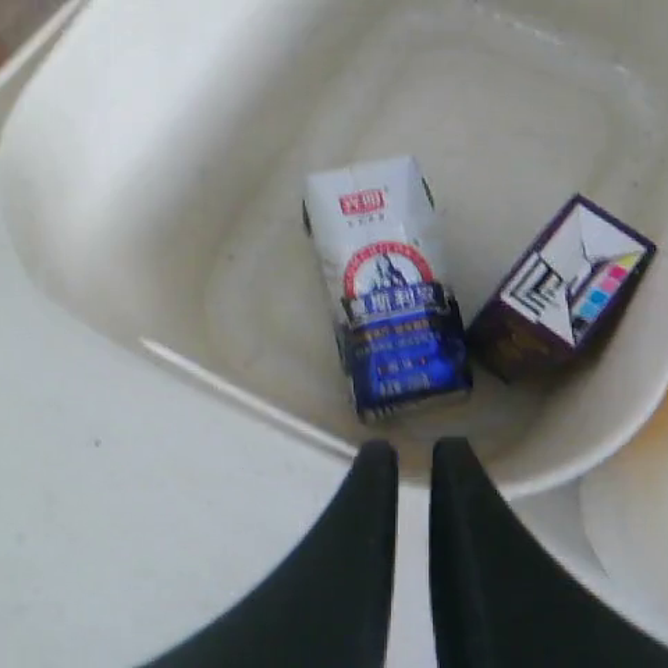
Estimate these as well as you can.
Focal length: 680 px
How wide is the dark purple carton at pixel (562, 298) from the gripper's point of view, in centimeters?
3.9 centimetres.
